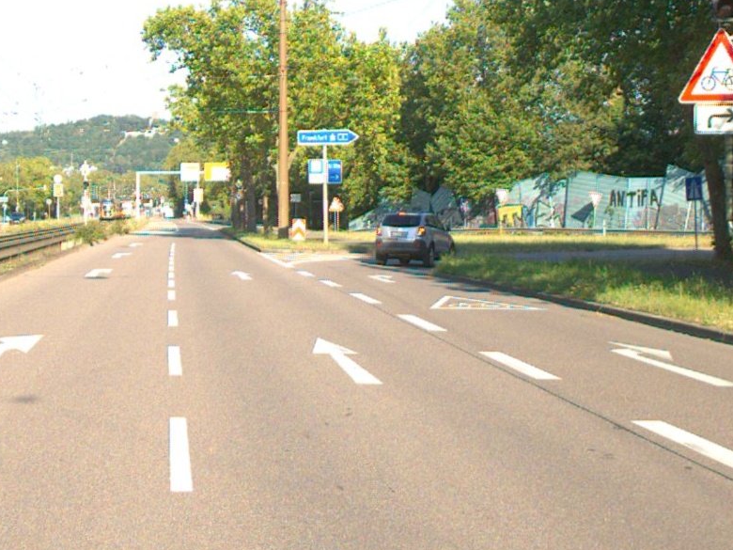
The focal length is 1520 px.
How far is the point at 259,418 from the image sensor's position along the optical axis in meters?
11.4

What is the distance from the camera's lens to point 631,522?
7949 mm

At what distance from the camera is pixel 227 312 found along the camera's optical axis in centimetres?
2289

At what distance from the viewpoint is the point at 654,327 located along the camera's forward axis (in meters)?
21.3

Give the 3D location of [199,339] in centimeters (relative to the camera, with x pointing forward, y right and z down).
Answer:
(1797, -198, 74)

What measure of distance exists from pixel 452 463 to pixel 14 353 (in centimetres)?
777

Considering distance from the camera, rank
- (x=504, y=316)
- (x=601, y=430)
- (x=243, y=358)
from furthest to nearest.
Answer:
(x=504, y=316) > (x=243, y=358) > (x=601, y=430)

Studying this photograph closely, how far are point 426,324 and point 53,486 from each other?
12902 mm

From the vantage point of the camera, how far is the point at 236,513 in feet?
25.7

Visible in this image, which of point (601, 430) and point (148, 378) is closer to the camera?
point (601, 430)

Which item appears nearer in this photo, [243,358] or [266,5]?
[243,358]

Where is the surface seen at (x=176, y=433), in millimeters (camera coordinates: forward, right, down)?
(10512, -1321, 1053)

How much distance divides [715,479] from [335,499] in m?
2.46

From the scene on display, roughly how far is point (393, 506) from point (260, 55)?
221 ft

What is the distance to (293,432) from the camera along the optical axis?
10.8 m

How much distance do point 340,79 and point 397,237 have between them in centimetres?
2854

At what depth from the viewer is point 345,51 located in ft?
254

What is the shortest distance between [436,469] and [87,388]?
181 inches

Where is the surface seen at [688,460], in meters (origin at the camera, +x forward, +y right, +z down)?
(9.98, 2.05, 1.12)

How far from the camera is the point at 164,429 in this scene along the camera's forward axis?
10.7m

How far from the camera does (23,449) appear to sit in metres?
9.66

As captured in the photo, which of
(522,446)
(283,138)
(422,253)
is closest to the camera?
(522,446)

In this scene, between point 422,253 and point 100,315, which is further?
point 422,253
